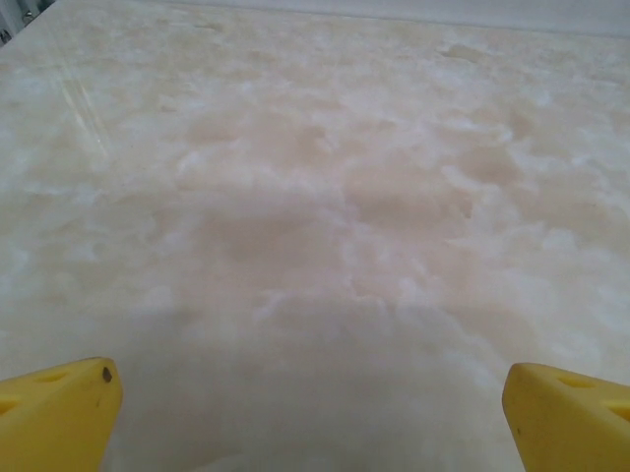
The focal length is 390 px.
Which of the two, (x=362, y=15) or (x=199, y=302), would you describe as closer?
(x=199, y=302)

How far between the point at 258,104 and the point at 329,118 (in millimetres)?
50

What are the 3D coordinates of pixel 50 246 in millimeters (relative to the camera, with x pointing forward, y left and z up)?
(183, 123, -3)

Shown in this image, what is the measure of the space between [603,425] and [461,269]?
12.6cm

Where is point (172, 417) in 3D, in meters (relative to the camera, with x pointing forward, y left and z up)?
(0.139, 0.049, -0.065)

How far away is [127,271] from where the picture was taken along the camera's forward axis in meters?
0.176

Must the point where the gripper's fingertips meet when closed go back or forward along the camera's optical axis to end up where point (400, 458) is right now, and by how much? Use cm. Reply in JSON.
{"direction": "forward", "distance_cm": 4.1}

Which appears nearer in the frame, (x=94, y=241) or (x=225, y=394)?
(x=225, y=394)

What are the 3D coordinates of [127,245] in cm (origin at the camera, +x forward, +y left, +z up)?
(18.6, 8.7, -0.3)

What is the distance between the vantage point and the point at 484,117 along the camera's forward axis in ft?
0.875

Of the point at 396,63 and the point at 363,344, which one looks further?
the point at 396,63

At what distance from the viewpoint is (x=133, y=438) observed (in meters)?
0.134

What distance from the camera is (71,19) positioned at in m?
0.333

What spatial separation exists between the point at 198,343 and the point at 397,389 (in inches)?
3.19

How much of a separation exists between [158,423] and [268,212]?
0.108 m

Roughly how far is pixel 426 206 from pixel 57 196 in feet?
0.648

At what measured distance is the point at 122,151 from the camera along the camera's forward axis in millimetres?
227

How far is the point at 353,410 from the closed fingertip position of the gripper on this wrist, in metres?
0.060

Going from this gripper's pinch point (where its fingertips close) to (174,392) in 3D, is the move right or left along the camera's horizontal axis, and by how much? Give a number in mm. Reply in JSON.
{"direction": "left", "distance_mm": 51}

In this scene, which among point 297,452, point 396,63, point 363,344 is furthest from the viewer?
point 396,63

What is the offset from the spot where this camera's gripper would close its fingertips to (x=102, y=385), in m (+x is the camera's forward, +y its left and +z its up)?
(-0.007, 0.047, 0.001)

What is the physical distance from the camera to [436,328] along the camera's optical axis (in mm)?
166

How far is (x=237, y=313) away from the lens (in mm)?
166

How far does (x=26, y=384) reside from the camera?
0.246ft

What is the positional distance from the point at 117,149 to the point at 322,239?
0.447ft

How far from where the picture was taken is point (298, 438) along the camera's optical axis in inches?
5.39

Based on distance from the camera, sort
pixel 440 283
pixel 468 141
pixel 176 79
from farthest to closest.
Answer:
pixel 176 79 > pixel 468 141 > pixel 440 283
